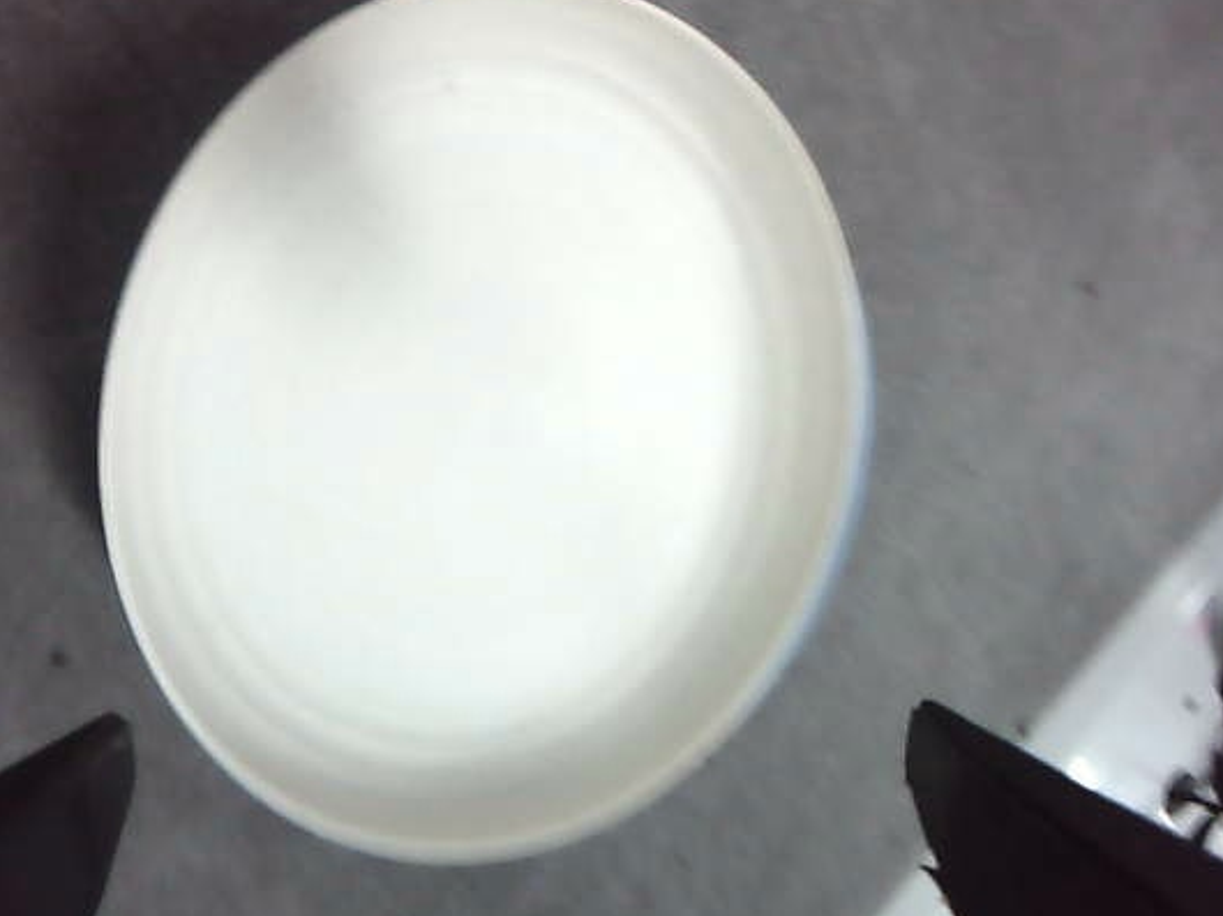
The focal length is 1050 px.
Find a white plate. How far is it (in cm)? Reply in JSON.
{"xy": [474, 393], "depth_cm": 26.8}
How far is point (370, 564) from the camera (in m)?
0.263
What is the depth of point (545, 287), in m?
0.274
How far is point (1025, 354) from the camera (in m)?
0.368
